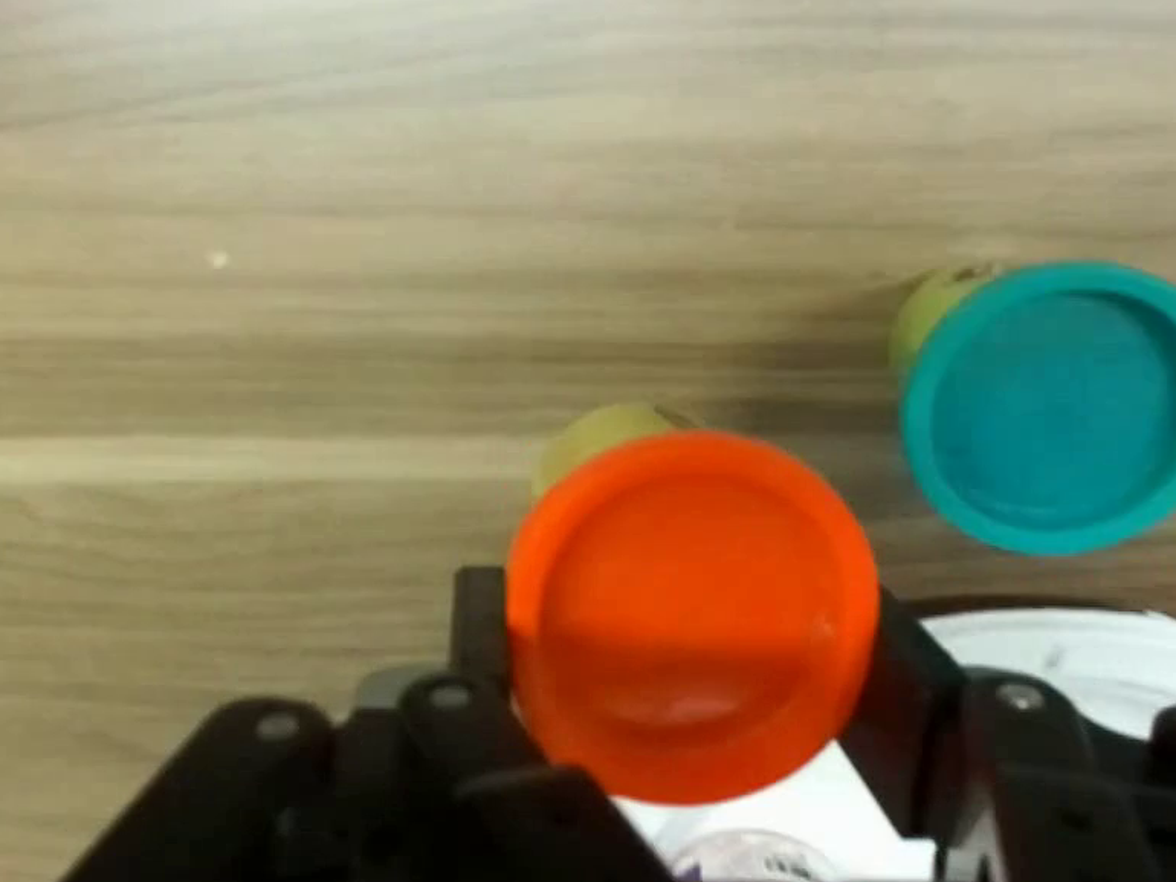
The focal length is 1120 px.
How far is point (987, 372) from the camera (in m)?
0.190
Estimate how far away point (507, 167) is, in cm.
24.1
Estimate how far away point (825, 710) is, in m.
0.147
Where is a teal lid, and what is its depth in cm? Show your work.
Location: (1068, 408)
Edge pixels: (1054, 261), (1077, 554)
Apparent span = √((1077 - 1054)² + (554 - 261)²) = 294 px
Real span ≈ 5.1 cm
Distance = focal length · real span / apparent span = 1120 · 5.1 / 294 = 19.4 cm
